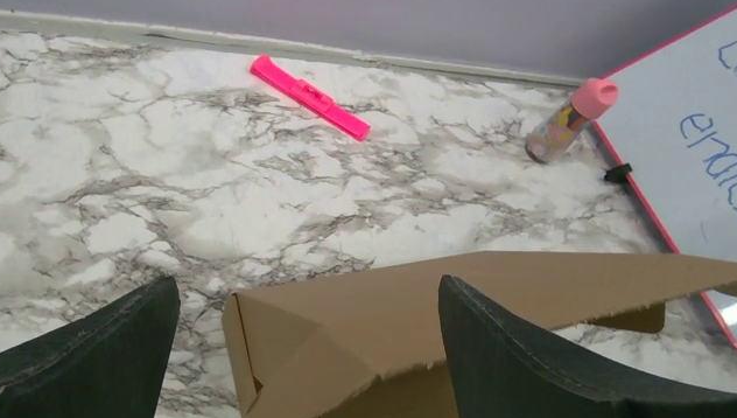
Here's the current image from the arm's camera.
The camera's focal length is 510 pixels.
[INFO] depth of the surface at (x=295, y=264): 0.492m.
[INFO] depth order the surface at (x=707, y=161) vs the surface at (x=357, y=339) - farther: The surface at (x=707, y=161).
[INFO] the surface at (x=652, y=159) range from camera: 0.713m.
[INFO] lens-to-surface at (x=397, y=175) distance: 0.601m.
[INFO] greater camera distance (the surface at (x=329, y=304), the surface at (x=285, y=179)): The surface at (x=285, y=179).
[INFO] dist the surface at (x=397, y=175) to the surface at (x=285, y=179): 0.137m.
